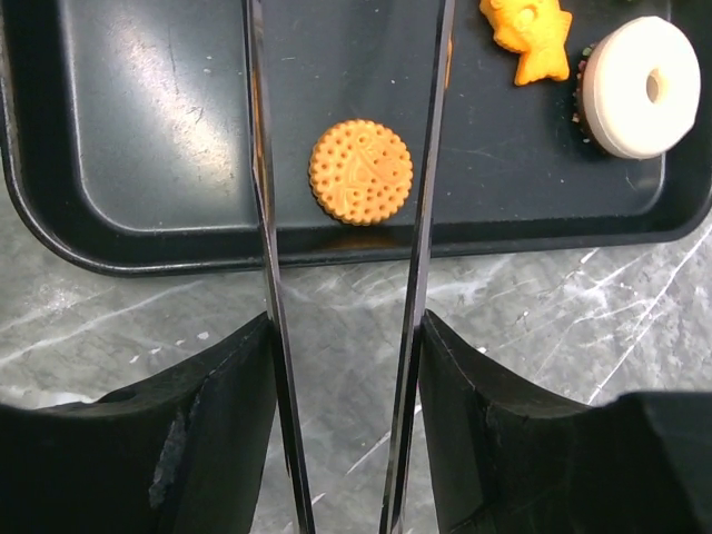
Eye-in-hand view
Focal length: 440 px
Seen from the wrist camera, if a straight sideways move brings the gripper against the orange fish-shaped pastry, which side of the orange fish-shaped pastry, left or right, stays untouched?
right
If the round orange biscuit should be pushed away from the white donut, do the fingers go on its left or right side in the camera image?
right
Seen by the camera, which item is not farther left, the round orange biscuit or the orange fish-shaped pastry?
the orange fish-shaped pastry
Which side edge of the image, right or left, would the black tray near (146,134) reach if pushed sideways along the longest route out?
right
